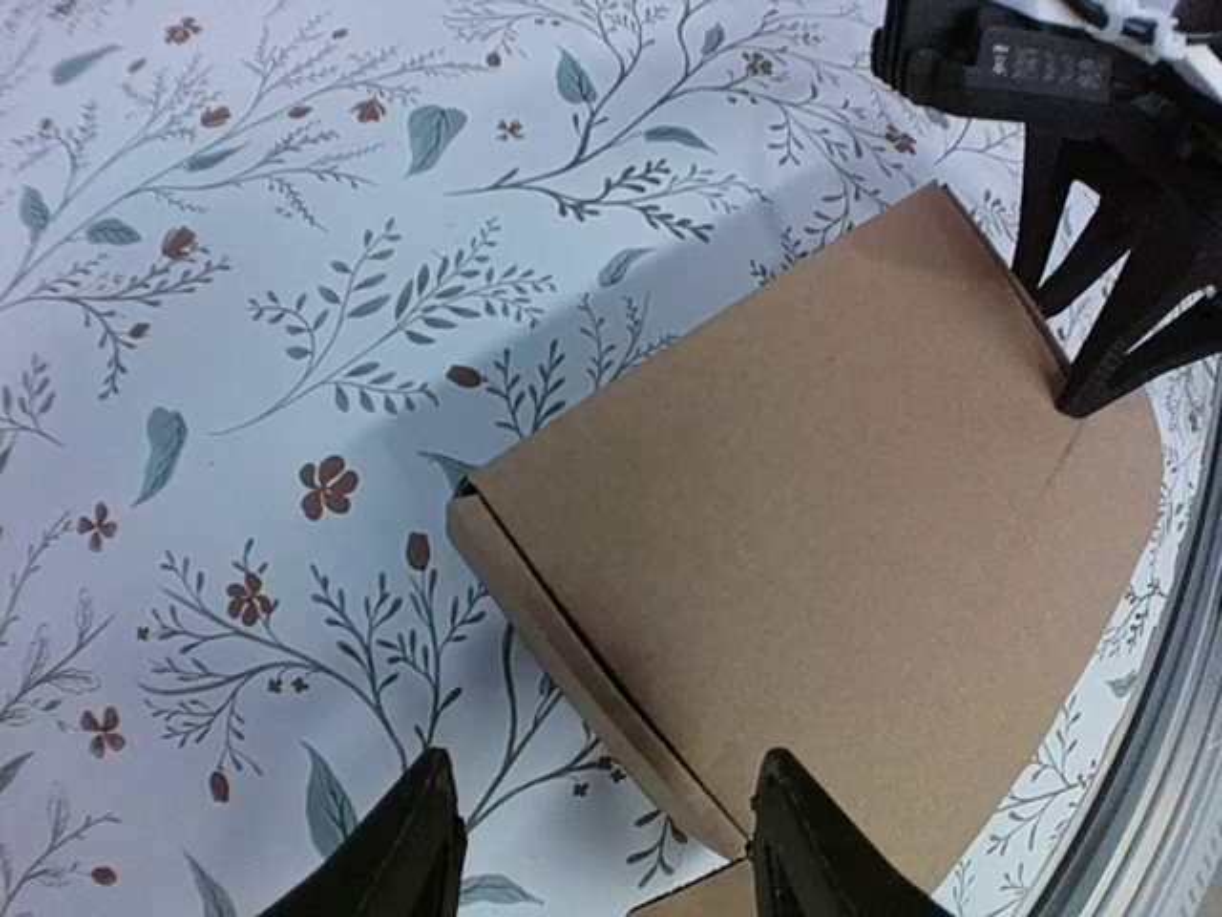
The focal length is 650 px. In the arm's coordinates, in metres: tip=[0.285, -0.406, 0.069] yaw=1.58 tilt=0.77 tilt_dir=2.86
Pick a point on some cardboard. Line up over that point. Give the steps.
Cardboard: at (829, 535)
Going straight down, the gripper lands at: (537, 729)
Gap right in the picture ≈ 0.055 m
Gap up in the picture ≈ 0.045 m
Picture right, in the arm's axes = (cos(yaw), sin(yaw)) = (cos(1.58), sin(1.58)) = (-0.009, 1.000)
Picture up, in the arm's axes = (-sin(yaw), cos(yaw)) = (-1.000, -0.009)
Move = gap right × picture right + gap up × picture up = 0.055 × (-0.009, 1.000) + 0.045 × (-1.000, -0.009) = (-0.045, 0.055) m
Goal = tip + move = (0.285, -0.406) + (-0.045, 0.055) = (0.240, -0.351) m
Distance to move = √((-0.045)² + 0.055²) = 0.071 m
Already lined up (within 0.02 m)? 0.071 ≥ 0.02, so no
